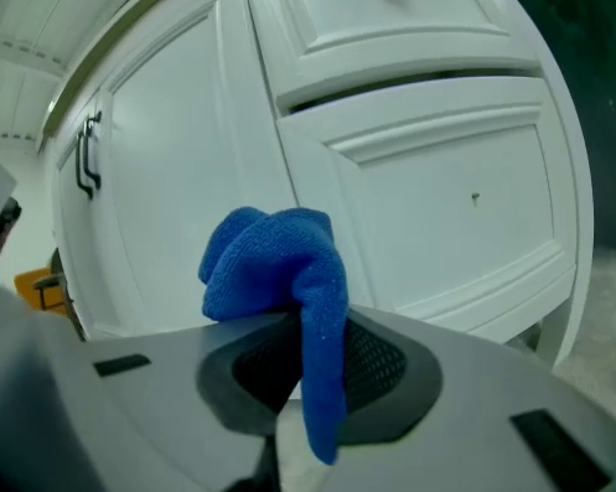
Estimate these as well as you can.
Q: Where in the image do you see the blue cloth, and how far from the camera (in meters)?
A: x=280, y=262, 0.08 meters
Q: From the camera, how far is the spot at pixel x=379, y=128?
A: Looks like 0.11 meters.
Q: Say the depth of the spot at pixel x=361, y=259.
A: I'd estimate 0.14 meters.
